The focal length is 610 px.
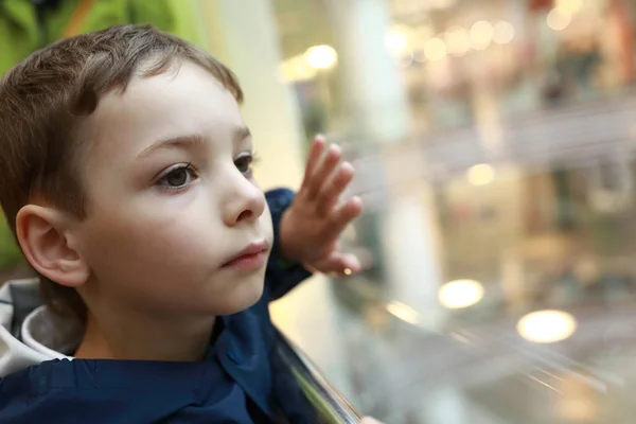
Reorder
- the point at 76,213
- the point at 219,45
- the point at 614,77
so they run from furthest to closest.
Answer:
the point at 614,77 > the point at 219,45 > the point at 76,213

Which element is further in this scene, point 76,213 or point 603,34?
point 603,34

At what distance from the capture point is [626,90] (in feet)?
7.91

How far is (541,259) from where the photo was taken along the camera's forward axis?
149 centimetres

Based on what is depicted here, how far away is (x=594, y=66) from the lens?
2568 mm

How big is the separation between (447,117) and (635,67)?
2.68 feet

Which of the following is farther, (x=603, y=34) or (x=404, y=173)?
(x=603, y=34)

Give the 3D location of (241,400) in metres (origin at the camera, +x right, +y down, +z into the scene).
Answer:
(-0.06, 0.14, 0.46)

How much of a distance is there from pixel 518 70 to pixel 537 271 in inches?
66.5

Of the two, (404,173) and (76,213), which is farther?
(404,173)

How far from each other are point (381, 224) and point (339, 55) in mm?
455

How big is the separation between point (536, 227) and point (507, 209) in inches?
8.1

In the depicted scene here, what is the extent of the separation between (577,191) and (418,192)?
0.50 metres

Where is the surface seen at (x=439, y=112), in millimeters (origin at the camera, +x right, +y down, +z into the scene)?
(583, -476, 2908)

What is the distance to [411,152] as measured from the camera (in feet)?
7.26

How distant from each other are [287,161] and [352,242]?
29 centimetres

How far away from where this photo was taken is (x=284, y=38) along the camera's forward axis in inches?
45.0

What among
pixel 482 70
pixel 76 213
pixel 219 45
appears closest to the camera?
pixel 76 213

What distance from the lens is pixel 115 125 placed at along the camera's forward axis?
1.27 feet

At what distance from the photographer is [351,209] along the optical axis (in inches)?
21.4

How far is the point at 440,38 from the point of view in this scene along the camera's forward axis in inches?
112

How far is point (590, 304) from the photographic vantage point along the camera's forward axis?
1.25 metres

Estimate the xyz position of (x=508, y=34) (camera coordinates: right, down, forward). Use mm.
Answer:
(900, -840, 2863)
